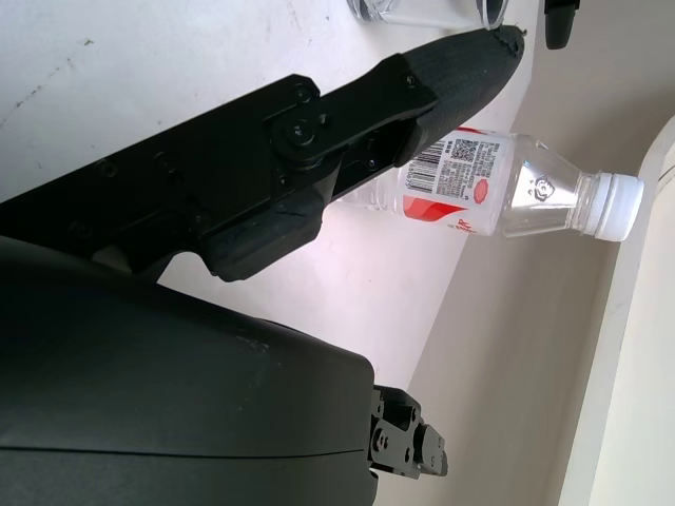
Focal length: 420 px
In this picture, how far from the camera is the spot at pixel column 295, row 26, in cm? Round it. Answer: It's about 20 cm away.
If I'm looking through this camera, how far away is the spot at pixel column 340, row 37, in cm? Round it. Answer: Approximately 24 cm.
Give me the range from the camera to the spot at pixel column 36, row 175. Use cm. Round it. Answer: Depth: 12 cm.
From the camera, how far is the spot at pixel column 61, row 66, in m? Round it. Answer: 0.12 m from the camera.
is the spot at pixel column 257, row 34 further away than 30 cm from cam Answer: no
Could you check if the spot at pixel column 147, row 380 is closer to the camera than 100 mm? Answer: yes
